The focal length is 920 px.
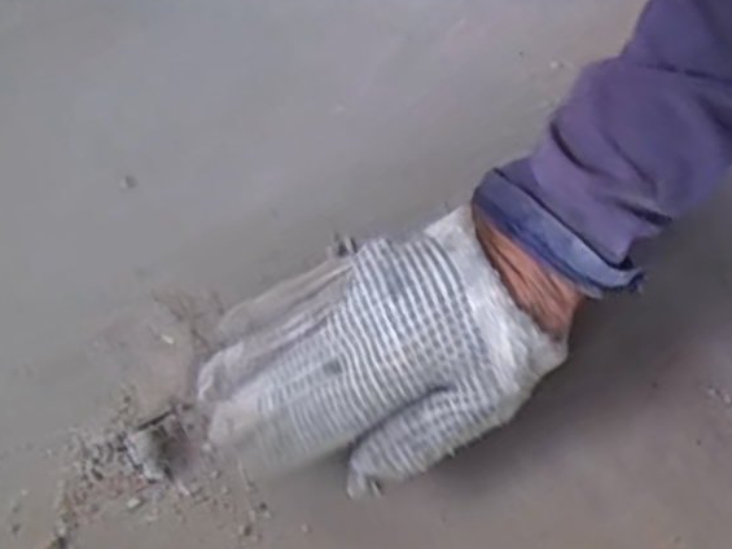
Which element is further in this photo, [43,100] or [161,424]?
[43,100]

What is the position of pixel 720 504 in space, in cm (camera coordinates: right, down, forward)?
(16.5, 10.7, 43.9)

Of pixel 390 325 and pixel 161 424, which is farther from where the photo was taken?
pixel 161 424

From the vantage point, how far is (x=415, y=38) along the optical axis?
53.6cm

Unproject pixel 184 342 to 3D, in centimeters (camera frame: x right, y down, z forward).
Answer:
(-9.2, 3.4, 46.3)

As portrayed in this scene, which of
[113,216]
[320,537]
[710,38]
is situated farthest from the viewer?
[113,216]

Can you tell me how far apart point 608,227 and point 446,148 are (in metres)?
0.148

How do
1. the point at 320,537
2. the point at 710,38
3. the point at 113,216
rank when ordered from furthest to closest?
1. the point at 113,216
2. the point at 320,537
3. the point at 710,38

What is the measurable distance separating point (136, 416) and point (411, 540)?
0.143 m

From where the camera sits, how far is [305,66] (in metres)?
0.529

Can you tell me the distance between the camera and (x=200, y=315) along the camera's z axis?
1.546 feet

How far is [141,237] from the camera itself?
0.487 m

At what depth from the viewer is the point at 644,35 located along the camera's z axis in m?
0.395

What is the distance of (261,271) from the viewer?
487 mm

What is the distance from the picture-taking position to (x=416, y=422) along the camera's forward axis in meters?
0.394

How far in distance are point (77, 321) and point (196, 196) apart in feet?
0.305

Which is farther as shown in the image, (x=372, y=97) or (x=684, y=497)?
(x=372, y=97)

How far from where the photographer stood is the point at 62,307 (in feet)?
1.541

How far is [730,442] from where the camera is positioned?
17.85 inches

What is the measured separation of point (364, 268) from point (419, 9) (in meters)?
0.207

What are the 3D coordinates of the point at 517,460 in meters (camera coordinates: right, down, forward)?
(0.071, 0.087, 0.439)

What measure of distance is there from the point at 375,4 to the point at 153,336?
0.781ft

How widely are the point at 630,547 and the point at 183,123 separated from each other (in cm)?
32.0
